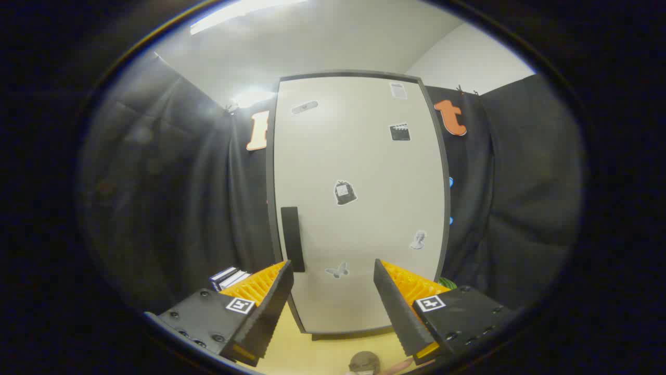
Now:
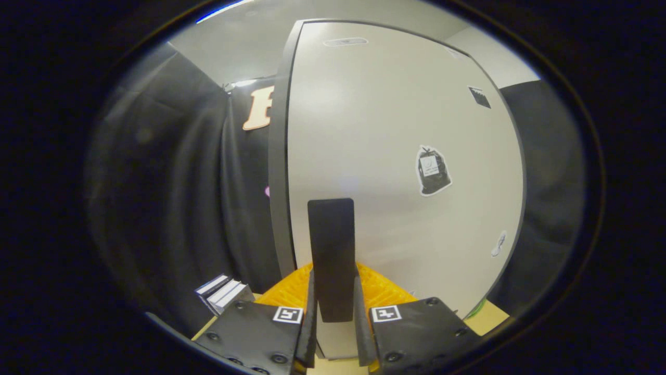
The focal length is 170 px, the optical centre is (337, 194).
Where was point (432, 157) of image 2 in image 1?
[344, 185]
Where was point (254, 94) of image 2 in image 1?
[254, 116]
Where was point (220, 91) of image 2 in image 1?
[225, 112]
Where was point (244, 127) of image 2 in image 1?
[248, 147]
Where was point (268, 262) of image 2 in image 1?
[267, 256]
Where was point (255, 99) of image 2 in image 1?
[255, 121]
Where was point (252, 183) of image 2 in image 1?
[254, 193]
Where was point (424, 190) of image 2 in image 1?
[339, 203]
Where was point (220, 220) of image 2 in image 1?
[229, 224]
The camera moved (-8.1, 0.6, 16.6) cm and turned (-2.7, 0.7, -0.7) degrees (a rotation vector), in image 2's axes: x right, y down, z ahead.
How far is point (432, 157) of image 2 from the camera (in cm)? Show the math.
In image 1: (344, 185)
Lens distortion: too large to triangulate
Depth ≈ 14.5 cm
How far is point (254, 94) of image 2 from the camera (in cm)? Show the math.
In image 1: (254, 116)
Lens distortion: too large to triangulate
Depth ≈ 69.0 cm
